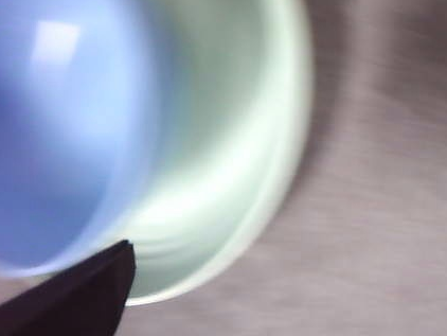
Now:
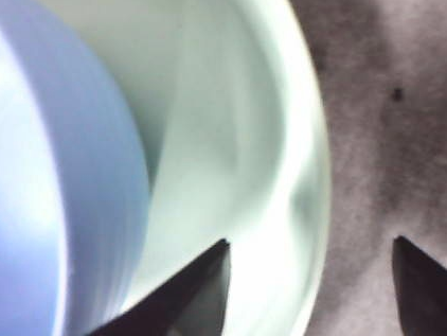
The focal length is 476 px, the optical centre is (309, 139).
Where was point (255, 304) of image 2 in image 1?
[261, 159]
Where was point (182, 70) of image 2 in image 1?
[190, 7]
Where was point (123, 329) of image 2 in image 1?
on the gripper
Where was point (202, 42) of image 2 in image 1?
out of view
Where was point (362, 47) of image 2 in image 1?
out of view
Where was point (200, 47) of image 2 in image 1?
out of view
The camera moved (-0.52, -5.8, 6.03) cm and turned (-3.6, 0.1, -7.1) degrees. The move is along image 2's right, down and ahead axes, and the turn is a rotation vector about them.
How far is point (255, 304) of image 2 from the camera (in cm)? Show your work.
In image 1: (261, 159)
Lens distortion: small
Corrected for the turn = (261, 159) rotated by (3.6, -0.1, 7.1) degrees = (260, 123)
Disparity in y = 123 - 304 = -181 px
Pixels from centre = 123 - 139 = -16 px
Depth = (focal length × move down - pixels from centre × move ahead) / disparity = (476 × (-5.8) - (-16) × 6.03) / (-181) = (-2760.8 - (-96.48)) / (-181) = -2664.32 / (-181) = 14.7 cm
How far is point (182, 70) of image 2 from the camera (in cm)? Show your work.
In image 1: (190, 7)
Lens distortion: small
Corrected for the turn = (190, 7) rotated by (3.6, -0.1, 7.1) degrees = (206, -40)
Disparity in y = -40 - 70 = -110 px
Pixels from centre = -40 - 139 = -179 px
Depth = (focal length × move down - pixels from centre × move ahead) / disparity = (476 × (-5.8) - (-179) × 6.03) / (-110) = (-2760.8 - (-1079.37)) / (-110) = -1681.43 / (-110) = 15.3 cm
